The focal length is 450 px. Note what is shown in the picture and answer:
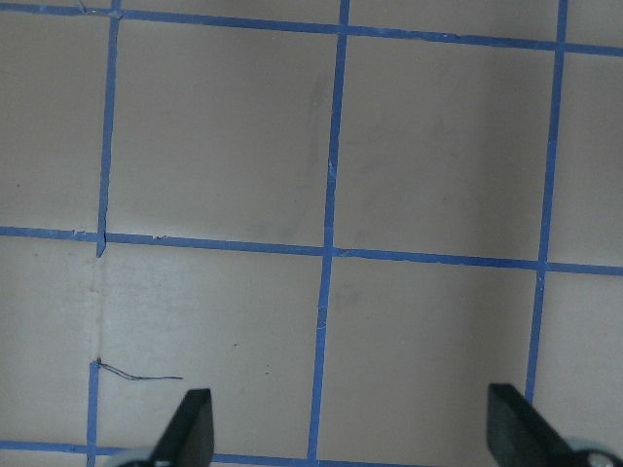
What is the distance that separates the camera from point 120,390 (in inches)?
19.75

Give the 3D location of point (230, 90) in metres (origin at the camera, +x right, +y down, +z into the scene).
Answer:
(-0.089, -0.153, 0.485)

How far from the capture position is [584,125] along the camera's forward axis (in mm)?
494

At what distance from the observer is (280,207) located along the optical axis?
493 mm

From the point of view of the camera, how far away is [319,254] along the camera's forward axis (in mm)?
497

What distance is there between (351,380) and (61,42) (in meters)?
0.48

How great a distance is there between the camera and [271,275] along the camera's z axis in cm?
49.7

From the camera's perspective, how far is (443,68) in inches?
19.21

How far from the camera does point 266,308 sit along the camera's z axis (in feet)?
1.64

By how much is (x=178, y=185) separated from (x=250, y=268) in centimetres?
11.9

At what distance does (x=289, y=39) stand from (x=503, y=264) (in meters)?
0.34

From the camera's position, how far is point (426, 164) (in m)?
0.49

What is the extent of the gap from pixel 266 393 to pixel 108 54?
40.5 centimetres

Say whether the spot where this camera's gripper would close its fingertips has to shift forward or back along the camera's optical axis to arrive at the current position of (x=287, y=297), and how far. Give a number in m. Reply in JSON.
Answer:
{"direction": "forward", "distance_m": 0.339}

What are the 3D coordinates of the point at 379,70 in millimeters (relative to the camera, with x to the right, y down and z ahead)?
(71, -175, 487)

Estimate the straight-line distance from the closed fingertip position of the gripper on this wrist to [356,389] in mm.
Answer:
367

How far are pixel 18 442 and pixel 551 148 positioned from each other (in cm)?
67.5

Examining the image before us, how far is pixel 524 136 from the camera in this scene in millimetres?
493

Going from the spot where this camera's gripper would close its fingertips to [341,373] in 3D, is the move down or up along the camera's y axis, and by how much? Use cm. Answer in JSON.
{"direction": "down", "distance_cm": 9.8}

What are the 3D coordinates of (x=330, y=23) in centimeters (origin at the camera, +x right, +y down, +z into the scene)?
(1.8, -22.4, 48.4)

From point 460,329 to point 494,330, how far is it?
3.8cm

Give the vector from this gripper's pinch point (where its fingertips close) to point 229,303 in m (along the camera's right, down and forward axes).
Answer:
(-0.104, 0.019, 0.338)
